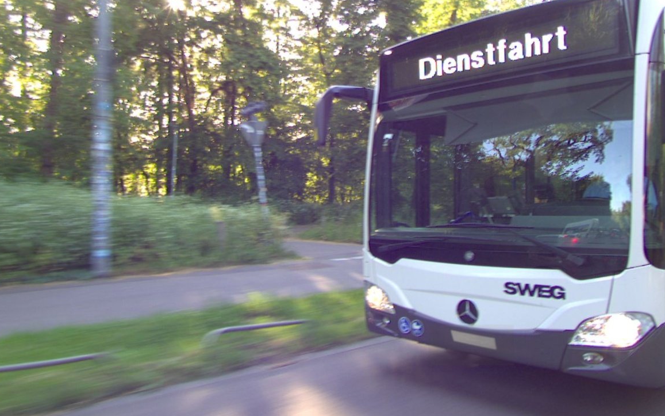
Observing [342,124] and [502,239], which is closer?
[502,239]

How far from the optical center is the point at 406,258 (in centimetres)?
528

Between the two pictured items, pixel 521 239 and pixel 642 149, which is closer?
pixel 642 149

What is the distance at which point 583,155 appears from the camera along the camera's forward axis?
543cm

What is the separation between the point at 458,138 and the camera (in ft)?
17.0

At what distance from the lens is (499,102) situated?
4886 millimetres

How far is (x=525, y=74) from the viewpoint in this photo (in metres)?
4.55

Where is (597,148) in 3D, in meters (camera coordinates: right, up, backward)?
(2.44, 0.53, -5.48)

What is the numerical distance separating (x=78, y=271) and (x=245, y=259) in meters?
3.58

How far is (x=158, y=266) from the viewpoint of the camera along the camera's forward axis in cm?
975

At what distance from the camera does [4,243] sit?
804 cm

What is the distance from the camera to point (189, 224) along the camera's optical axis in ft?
36.6

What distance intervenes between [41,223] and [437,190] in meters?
6.33

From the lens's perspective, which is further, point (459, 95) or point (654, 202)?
point (459, 95)

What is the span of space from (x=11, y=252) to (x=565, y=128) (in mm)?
7636

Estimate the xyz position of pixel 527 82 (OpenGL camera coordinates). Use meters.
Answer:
(1.51, 0.94, -4.57)

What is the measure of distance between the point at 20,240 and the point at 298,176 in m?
19.9

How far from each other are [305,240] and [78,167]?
27.0 ft

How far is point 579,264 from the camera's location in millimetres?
4107

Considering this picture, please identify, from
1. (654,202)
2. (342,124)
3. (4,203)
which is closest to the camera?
(654,202)

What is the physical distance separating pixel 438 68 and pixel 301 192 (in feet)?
76.2

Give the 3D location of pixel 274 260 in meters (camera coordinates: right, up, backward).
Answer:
(-1.21, -1.05, -11.85)

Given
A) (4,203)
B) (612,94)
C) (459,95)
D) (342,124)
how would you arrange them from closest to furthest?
(612,94)
(459,95)
(342,124)
(4,203)
